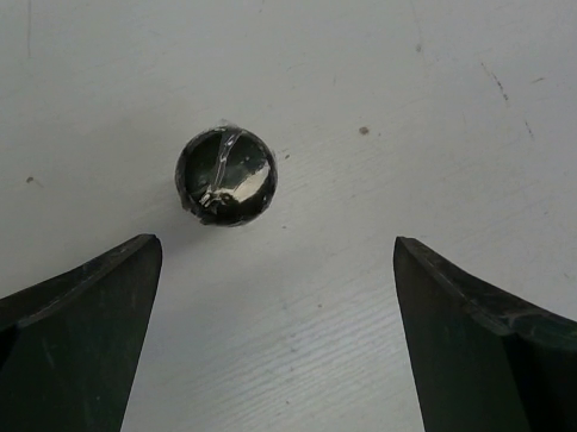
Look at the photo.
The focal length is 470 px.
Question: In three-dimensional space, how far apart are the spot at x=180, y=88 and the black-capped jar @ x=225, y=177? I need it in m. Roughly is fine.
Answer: 0.13

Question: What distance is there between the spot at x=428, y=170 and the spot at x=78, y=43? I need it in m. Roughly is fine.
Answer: 0.24

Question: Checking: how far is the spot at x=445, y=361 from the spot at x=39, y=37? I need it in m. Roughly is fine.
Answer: 0.29

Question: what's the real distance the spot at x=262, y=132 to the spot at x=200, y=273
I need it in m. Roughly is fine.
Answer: 0.10

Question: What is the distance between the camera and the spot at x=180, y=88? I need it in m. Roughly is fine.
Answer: 0.29

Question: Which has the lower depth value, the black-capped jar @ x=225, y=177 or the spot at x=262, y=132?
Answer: black-capped jar @ x=225, y=177

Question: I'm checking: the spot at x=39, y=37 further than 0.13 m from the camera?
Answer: yes

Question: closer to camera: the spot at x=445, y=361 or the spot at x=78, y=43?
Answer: spot at x=445, y=361

